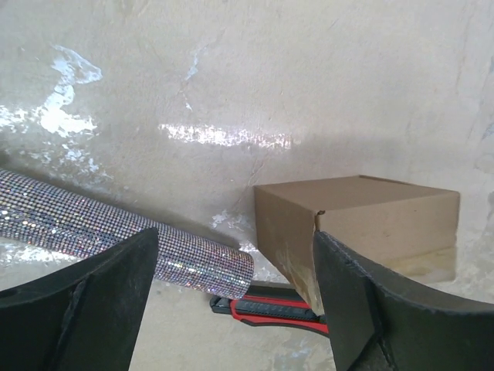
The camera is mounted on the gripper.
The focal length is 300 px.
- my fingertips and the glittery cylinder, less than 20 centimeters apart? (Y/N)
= Y
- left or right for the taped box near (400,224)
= right
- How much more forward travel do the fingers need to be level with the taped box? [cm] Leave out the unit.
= 2.6
